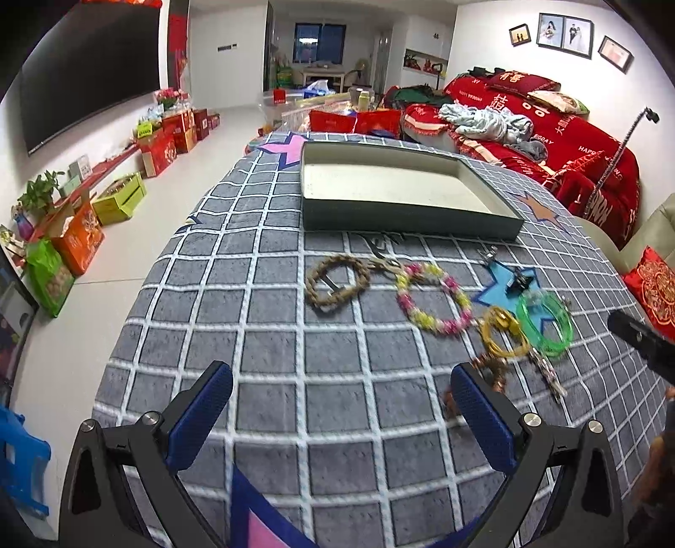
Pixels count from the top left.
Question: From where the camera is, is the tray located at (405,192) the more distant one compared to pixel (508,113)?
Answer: No

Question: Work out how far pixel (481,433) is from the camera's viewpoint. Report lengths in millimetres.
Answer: Approximately 72 millimetres.

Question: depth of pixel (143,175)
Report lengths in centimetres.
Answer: Its depth is about 154.5 centimetres.

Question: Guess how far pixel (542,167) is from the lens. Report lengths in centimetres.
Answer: About 113.5 centimetres.

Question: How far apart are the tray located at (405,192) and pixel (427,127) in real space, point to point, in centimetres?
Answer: approx 194.9 centimetres

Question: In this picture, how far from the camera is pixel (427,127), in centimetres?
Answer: Pixel (427,127) sits about 175.5 centimetres away.

